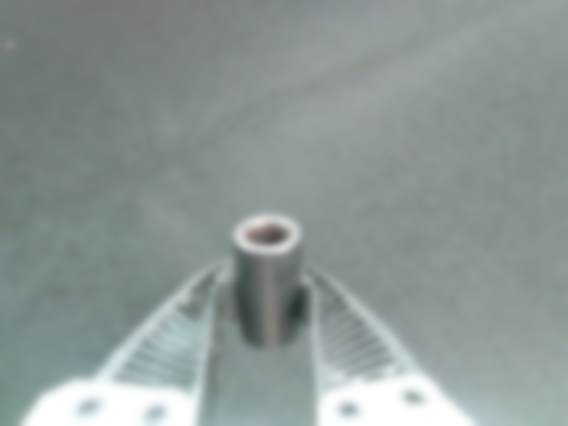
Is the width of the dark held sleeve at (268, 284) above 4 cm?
Nope

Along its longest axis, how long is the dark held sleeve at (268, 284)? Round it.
Roughly 4 cm

